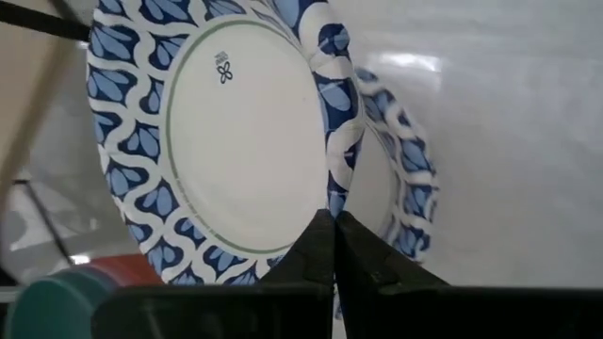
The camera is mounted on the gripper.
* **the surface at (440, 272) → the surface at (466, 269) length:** 1.8 centimeters
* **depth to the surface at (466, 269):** 21.3 centimeters
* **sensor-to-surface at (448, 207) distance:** 21.7 centimeters
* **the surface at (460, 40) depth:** 20.7 centimeters
